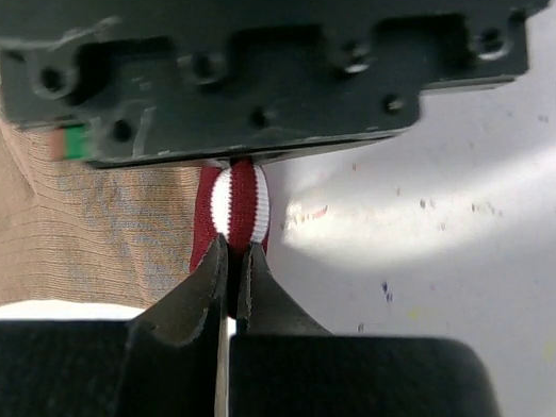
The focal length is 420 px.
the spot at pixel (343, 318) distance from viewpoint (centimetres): 15.4
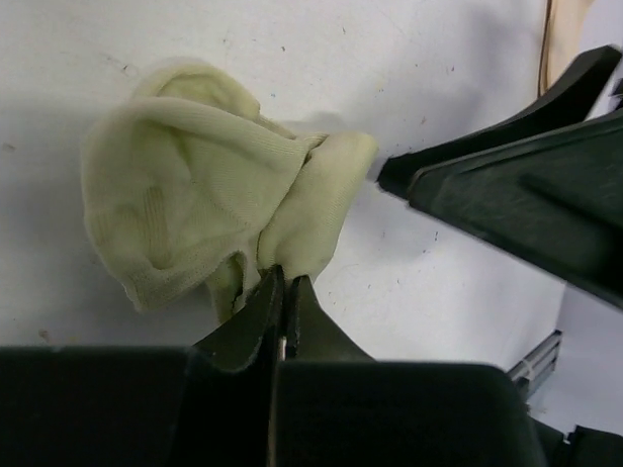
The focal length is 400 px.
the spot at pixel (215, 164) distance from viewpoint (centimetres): 12.3
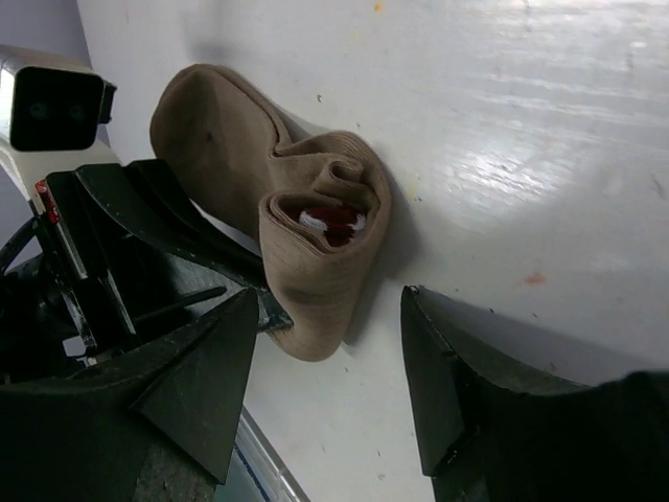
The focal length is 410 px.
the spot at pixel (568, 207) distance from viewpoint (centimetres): 9.6
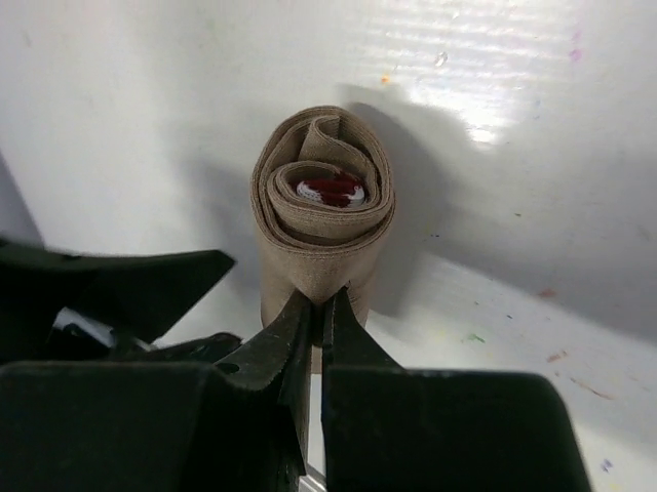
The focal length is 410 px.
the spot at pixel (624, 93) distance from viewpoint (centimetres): 10.1
